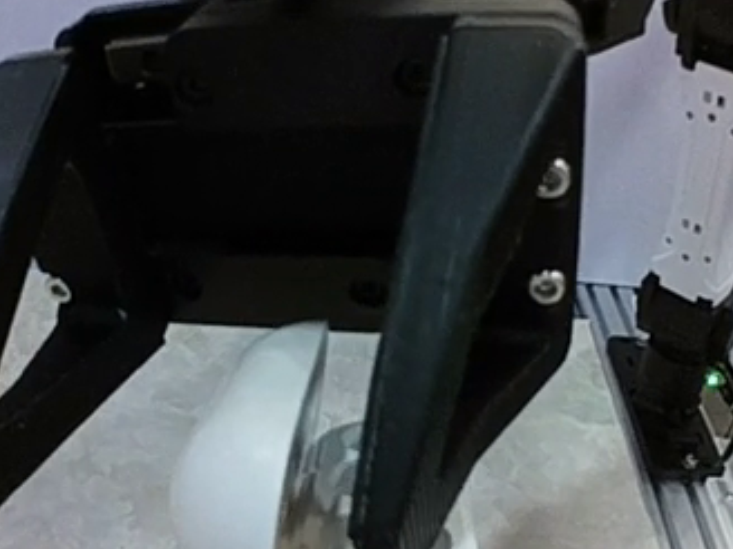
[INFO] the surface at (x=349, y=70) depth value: 120 millimeters
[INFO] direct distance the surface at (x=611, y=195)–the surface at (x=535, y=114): 757 millimeters
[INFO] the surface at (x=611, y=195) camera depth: 807 millimeters
